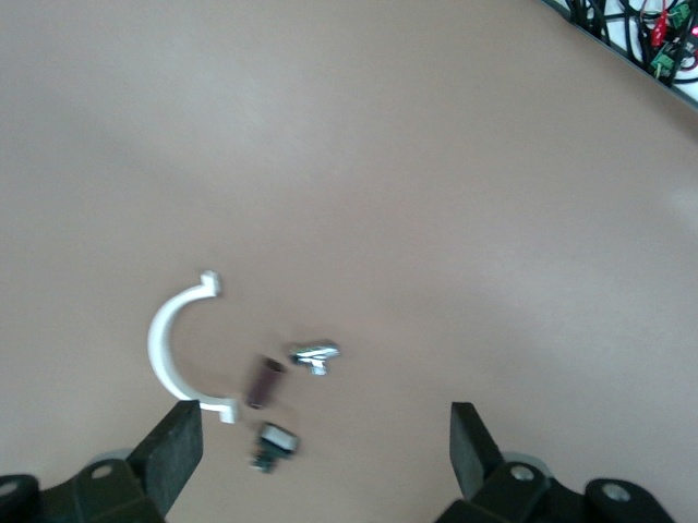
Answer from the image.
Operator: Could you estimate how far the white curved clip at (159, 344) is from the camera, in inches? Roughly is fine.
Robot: Roughly 21 inches from the viewpoint.
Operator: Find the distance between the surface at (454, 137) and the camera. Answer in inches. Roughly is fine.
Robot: Close to 20 inches.
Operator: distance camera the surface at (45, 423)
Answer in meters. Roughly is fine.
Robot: Approximately 0.58 meters.
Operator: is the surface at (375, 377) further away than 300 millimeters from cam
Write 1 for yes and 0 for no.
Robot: 1
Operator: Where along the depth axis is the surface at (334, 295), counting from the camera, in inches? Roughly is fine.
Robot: Roughly 22 inches.
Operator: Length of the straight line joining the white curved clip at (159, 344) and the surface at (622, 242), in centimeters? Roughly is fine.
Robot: ~60 centimeters
